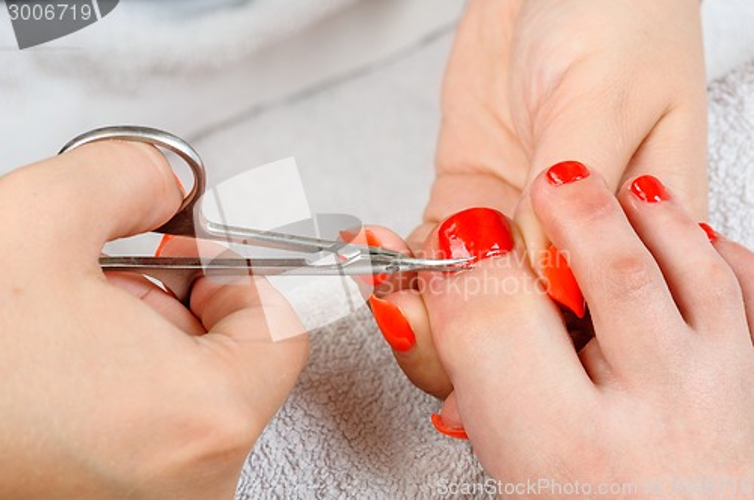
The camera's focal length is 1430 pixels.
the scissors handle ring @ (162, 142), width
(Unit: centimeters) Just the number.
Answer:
2.5
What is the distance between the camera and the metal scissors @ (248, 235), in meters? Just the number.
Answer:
0.311
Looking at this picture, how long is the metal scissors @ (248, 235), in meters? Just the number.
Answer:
0.091
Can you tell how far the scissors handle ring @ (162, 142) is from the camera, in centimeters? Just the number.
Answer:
29.7
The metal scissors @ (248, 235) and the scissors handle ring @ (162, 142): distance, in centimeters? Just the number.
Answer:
2.9
